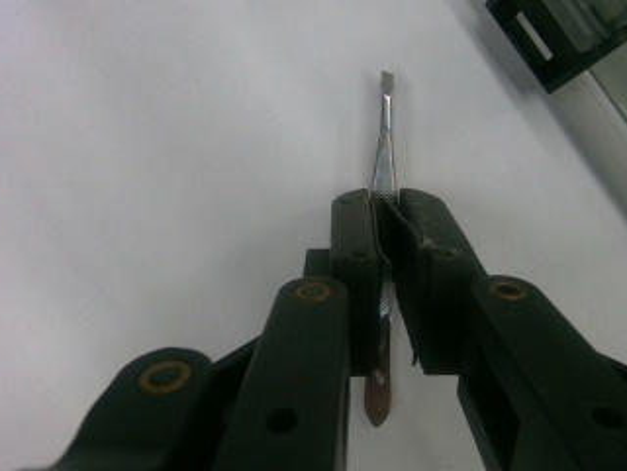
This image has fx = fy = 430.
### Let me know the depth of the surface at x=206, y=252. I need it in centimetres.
~11.3 centimetres.

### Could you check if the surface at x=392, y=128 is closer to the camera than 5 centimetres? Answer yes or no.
No.

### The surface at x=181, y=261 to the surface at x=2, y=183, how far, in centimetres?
~5.1 centimetres.

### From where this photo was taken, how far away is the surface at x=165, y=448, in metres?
~0.049 metres.

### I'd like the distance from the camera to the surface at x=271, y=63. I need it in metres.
~0.109 metres.

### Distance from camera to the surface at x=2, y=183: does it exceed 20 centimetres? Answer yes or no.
No.

